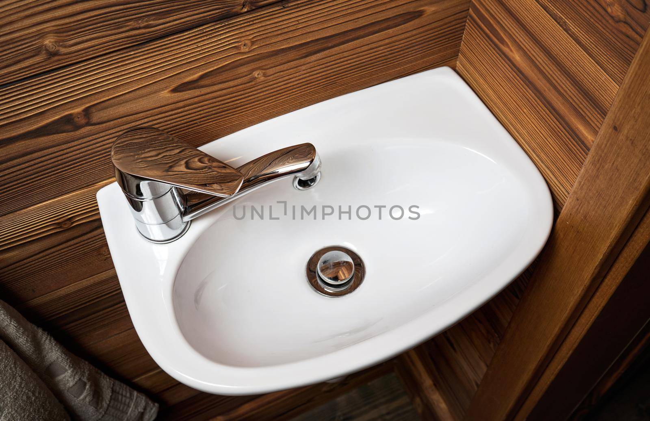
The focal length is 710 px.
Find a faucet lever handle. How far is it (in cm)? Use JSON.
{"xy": [170, 163], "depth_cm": 61.7}
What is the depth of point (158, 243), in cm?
67.4
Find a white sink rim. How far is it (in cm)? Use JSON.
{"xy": [315, 370], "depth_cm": 59.2}
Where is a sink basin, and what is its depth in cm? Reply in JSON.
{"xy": [402, 249], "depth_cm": 74.3}
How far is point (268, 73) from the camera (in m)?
0.714
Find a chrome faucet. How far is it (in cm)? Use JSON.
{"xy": [194, 178], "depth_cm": 61.1}
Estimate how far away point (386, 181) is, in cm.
75.4
